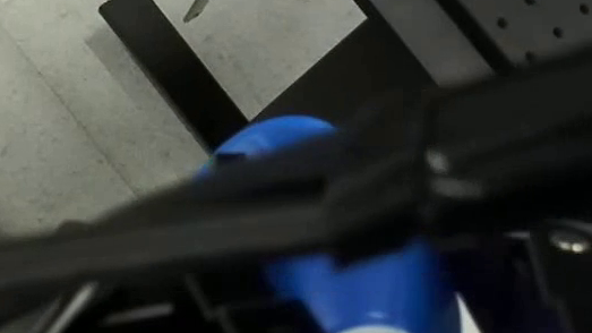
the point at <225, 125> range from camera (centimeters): 115.8
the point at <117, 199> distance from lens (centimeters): 117.6
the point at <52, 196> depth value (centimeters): 115.4
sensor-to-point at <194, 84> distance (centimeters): 115.3
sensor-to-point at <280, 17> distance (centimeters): 125.1
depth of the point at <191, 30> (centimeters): 120.5
